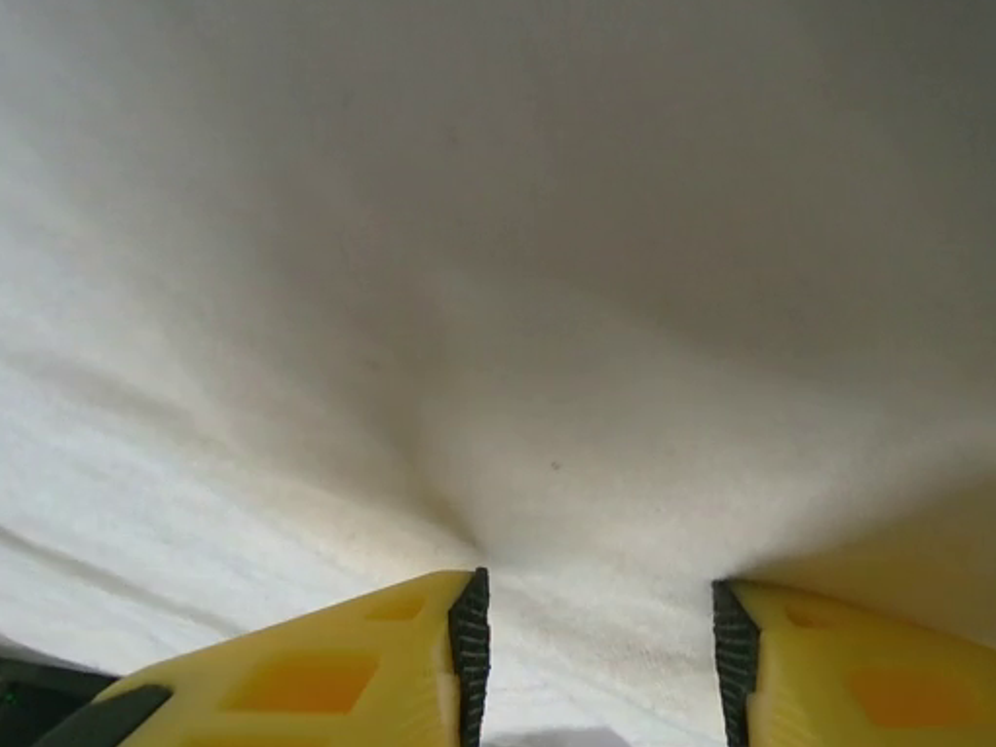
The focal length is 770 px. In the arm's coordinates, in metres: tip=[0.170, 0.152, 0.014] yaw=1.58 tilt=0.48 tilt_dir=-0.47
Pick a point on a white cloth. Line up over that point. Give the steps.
White cloth: pixel (614, 236)
Spot straight below the gripper: (617, 566)
Error right in the image: about -0.001 m
Error up in the image: about 0.057 m
Image right, in the arm's axes = (cos(yaw), sin(yaw)) = (cos(1.58), sin(1.58)) = (-0.009, 1.000)
Image up, in the arm's axes = (-sin(yaw), cos(yaw)) = (-1.000, -0.009)
Move = error right * image right + error up * image up = -0.001 * (-0.009, 1.000) + 0.057 * (-1.000, -0.009) = (-0.057, -0.002) m
New position = tip + move = (0.170, 0.152) + (-0.057, -0.002) = (0.113, 0.150) m
Distance to move = sqrt((-0.057)^2 + (-0.002)^2) = 0.057 m
Lined up to begin with (within 0.02 m)? 0.057 >= 0.02, so no
